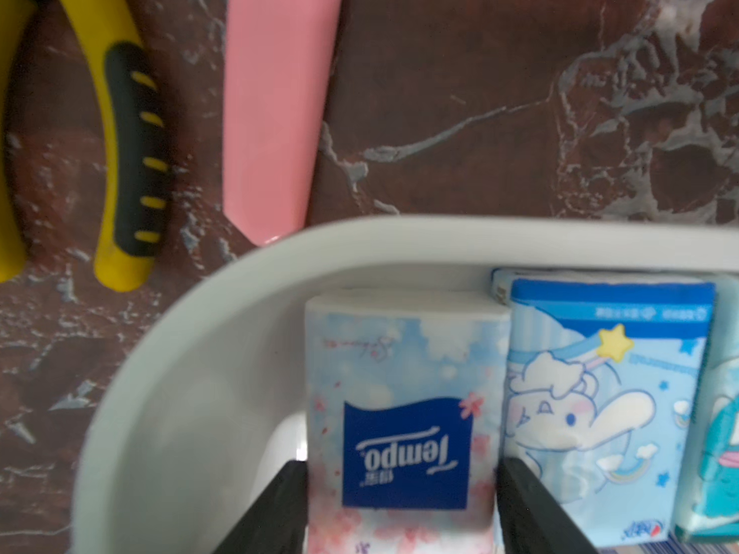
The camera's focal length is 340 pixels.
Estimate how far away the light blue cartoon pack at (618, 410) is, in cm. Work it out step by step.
Real span: about 5.0 cm
Endpoints: (506, 406), (689, 413)
Span in the image = sqrt((689 - 506)^2 + (413 - 406)^2) = 183 px
Distance from the camera = focal length * real span / span in the image = 340 * 5.0 / 183 = 9.3 cm
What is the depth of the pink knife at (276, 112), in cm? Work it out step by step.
Real span: about 2.6 cm
Endpoints: (224, 109), (321, 115)
Span in the image = sqrt((321 - 224)^2 + (115 - 109)^2) = 97 px
Distance from the camera = focal length * real span / span in the image = 340 * 2.6 / 97 = 9.1 cm
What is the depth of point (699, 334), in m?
0.087
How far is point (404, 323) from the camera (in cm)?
7.9
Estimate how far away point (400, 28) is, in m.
0.099
